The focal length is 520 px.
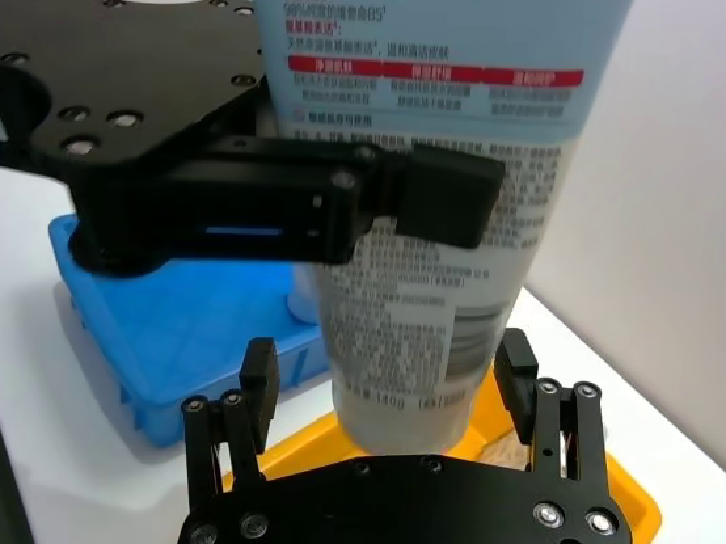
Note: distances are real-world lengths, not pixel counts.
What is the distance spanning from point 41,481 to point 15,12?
29.7 cm

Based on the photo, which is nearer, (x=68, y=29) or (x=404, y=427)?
(x=68, y=29)

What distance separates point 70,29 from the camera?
10.7 cm

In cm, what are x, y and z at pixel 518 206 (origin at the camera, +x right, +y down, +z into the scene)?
(3.0, -1.3, 10.1)

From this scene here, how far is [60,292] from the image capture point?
40.5 cm

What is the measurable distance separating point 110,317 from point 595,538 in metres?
0.30

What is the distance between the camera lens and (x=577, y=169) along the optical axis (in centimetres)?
51.9

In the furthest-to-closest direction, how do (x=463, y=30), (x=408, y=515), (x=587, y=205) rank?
(x=587, y=205), (x=408, y=515), (x=463, y=30)

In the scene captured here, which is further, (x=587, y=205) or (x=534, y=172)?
(x=587, y=205)

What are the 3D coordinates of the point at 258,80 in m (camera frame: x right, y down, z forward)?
(-0.021, -0.038, 0.101)

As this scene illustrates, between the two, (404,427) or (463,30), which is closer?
(463,30)

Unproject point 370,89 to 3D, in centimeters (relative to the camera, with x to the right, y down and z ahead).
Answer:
(0.1, -3.1, 8.8)

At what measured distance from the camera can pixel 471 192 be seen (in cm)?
9.2

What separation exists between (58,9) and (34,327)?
0.33 meters

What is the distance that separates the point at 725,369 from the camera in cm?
45.9

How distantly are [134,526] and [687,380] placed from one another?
487 mm

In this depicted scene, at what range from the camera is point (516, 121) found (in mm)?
89

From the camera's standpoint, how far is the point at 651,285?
49.2cm

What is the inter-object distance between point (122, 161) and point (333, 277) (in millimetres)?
53

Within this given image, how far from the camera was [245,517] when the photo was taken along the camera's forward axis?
10.9cm

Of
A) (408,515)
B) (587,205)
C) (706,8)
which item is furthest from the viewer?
(587,205)

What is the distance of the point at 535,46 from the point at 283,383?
337 millimetres

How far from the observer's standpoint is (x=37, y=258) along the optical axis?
0.42 metres
